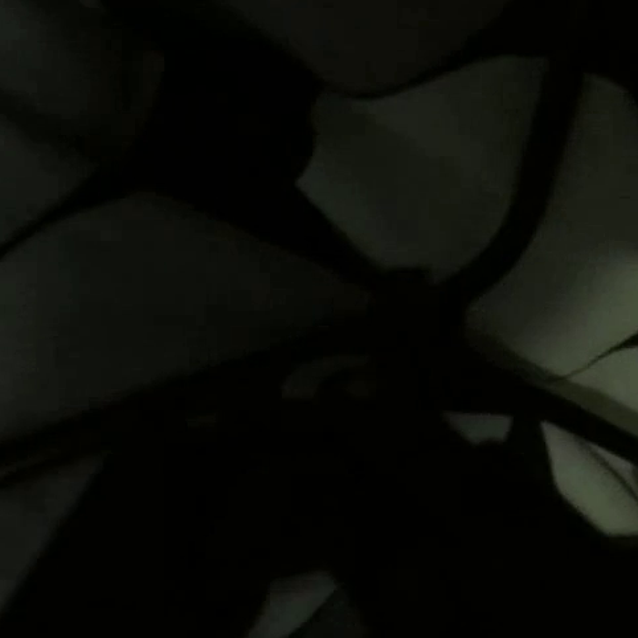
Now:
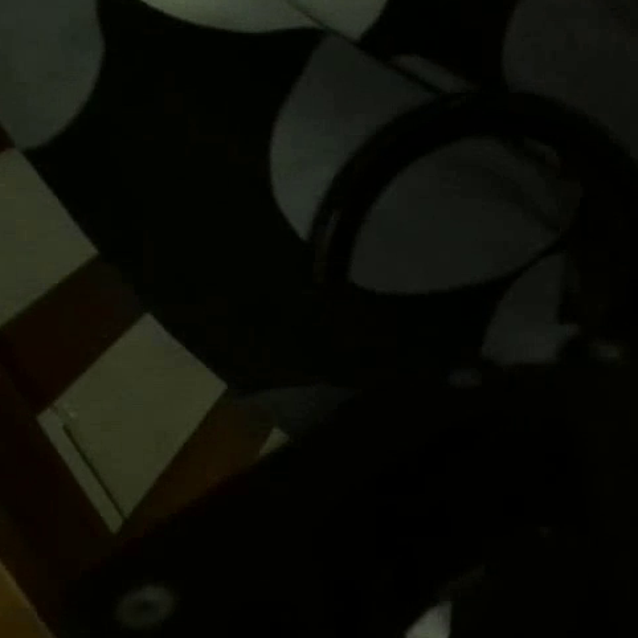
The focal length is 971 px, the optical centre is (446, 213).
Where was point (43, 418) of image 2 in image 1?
out of view
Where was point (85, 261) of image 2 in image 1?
out of view
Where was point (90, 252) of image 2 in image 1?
out of view
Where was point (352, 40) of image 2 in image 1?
out of view
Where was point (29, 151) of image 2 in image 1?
out of view
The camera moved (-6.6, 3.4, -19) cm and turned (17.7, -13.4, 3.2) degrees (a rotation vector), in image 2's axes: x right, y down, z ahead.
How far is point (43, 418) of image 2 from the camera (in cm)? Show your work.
Match in image 1: out of view, so can't triangulate
Estimated depth ≈ 39.0 cm
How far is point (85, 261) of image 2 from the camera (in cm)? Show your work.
Match in image 1: out of view, so can't triangulate
Estimated depth ≈ 45.3 cm
